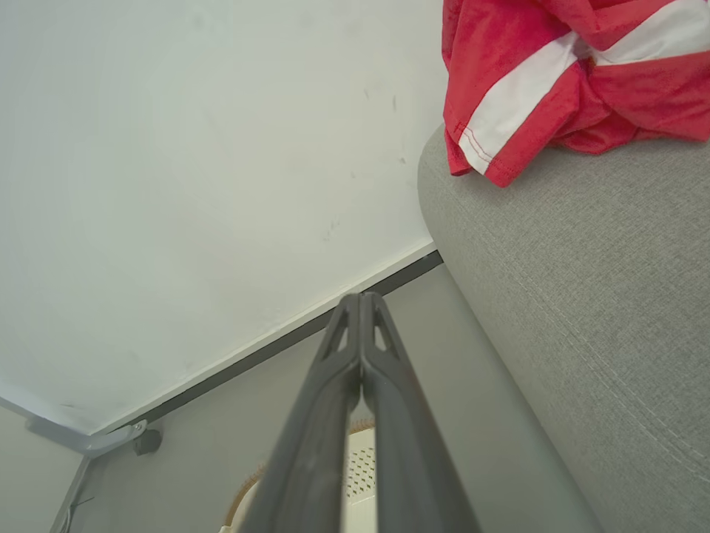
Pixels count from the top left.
Comparing the spot at (349,242) with the clothing near (566,74), the object at greater depth is the spot at (349,242).
Comparing the spot at (697,338) with the spot at (518,22), the object at greater depth is the spot at (518,22).
Comparing the spot at (678,389) with the spot at (328,115), the object at greater depth is the spot at (328,115).
The clothing near (566,74) lies at a distance from the spot at (328,115) of about 43 cm.
The distance between the lens and the spot at (69,408) is 92 cm.
The estimated depth of the spot at (79,467) from the camera is 88 cm.
The segment joining the spot at (79,467) and the spot at (678,389) has a length of 120 cm.
